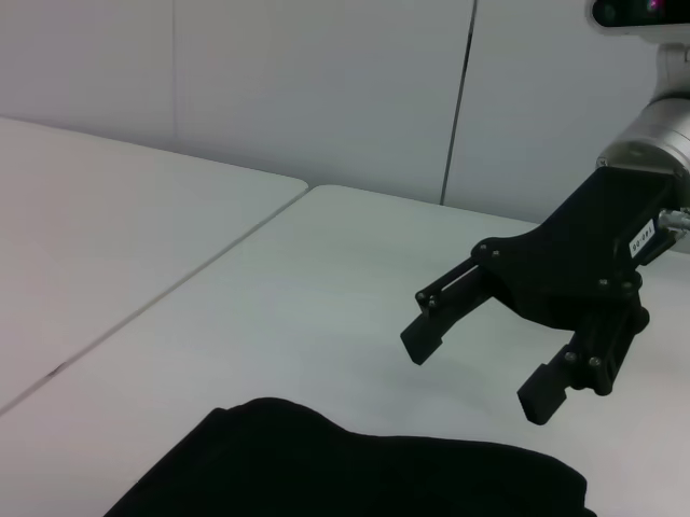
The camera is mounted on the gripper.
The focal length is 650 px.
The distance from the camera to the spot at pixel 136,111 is 34.7 inches.
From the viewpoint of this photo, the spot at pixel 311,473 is 14.0 inches away.
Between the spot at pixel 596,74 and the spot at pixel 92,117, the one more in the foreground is the spot at pixel 596,74.
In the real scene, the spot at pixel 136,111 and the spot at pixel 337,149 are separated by 11.1 inches, point to point.
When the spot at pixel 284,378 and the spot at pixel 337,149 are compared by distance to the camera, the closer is the spot at pixel 284,378.
